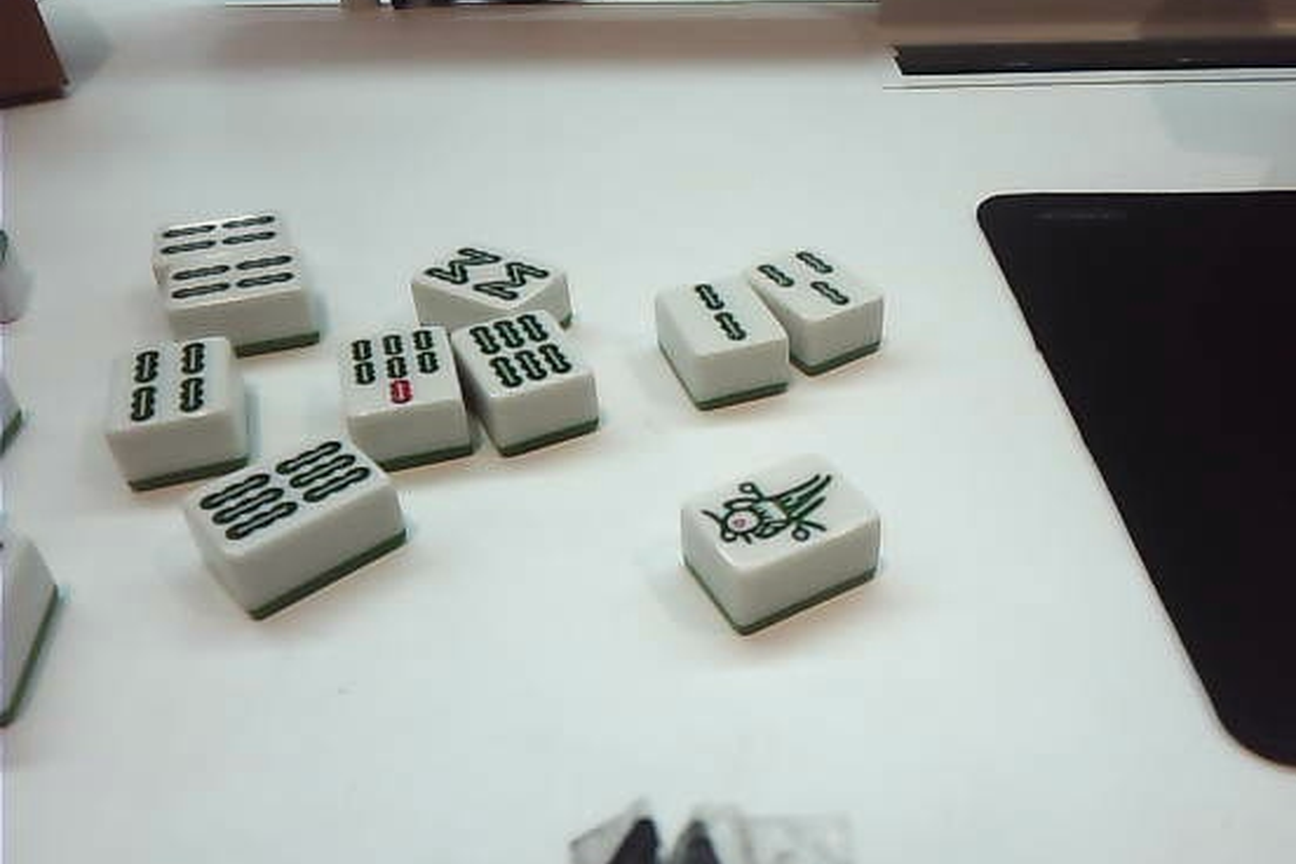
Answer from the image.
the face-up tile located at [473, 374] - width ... 3.5 cm
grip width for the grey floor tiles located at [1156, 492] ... no grey floor tiles visible
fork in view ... no
